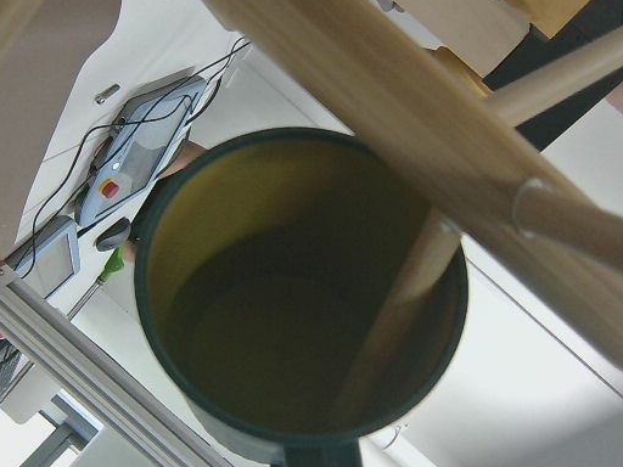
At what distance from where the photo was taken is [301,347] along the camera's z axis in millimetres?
186

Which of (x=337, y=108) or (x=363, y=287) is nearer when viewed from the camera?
(x=337, y=108)

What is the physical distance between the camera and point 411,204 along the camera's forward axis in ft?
0.491

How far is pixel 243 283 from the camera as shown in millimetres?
194

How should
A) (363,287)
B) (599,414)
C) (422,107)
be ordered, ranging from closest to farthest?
(422,107), (363,287), (599,414)

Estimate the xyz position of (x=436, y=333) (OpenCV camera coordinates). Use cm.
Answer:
(3.2, 2.6, 15.0)

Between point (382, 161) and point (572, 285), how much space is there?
1.93 inches

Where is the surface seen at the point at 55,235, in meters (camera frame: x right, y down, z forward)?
(-0.433, 0.003, 0.938)

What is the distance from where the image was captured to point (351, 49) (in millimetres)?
119

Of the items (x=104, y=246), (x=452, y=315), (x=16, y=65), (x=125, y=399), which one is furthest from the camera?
(x=104, y=246)

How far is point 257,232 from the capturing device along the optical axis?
0.582 ft

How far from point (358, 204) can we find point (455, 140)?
0.048m

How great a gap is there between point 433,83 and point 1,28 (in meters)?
0.085

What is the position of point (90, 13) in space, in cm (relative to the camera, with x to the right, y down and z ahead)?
(-15.8, -15.7, 39.7)

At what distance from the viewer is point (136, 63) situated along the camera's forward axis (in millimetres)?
787

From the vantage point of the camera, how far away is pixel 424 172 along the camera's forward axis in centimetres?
12.5

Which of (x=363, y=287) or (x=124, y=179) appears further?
(x=124, y=179)

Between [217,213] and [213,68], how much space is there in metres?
1.010

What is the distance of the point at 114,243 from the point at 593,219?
133.4 centimetres

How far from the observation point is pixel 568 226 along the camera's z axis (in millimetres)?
109

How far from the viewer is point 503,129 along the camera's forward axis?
12.3 cm

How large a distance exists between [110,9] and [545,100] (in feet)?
1.192

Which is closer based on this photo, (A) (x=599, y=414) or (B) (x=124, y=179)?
(B) (x=124, y=179)
